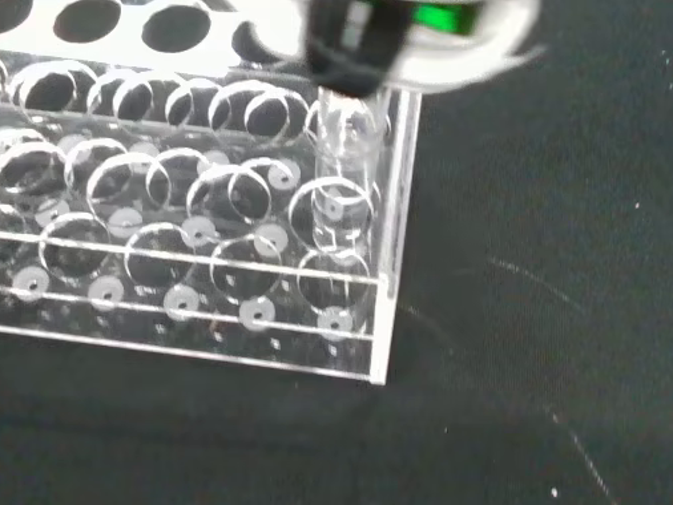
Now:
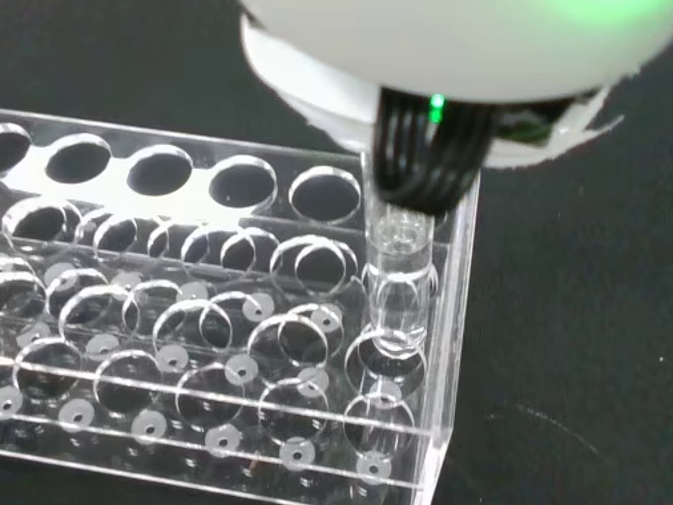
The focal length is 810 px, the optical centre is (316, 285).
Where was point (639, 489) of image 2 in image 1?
[610, 335]
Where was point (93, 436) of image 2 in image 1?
[57, 305]
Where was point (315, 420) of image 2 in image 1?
[282, 281]
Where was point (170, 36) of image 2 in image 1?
out of view
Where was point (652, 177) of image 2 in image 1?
[634, 18]
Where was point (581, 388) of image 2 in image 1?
[555, 238]
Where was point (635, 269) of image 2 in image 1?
[613, 115]
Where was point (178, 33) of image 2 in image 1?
out of view
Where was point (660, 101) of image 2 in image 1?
out of view
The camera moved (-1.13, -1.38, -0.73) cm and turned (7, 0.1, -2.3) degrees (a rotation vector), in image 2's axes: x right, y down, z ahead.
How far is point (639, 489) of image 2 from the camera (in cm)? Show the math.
Same point in image 1: (610, 335)
Lens distortion: small
Without the rotation = (610, 335) rotated by (-7, -0.1, 2.3) degrees = (609, 448)
Disparity in y = 448 - 489 = -41 px
Pixels from centre = 448 - 285 = 163 px
Depth = (focal length * move down - pixels from centre * move ahead) / disparity = (810 * (-1.38) - 163 * (-0.73)) / (-41) = (-1117.8 - (-118.99)) / (-41) = -998.81 / (-41) = 24.4 cm
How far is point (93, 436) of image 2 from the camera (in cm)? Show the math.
Same point in image 1: (57, 305)
Lens distortion: small
Without the rotation = (57, 305) rotated by (-7, -0.1, 2.3) degrees = (50, 394)
Disparity in x = 50 - 93 = -43 px
Pixels from centre = 50 - 316 = -266 px
Depth = (focal length * move right - pixels from centre * move ahead) / disparity = (810 * (-1.13) - (-266) * (-0.73)) / (-43) = (-915.3 - 194.18) / (-43) = -1109.48 / (-43) = 25.8 cm
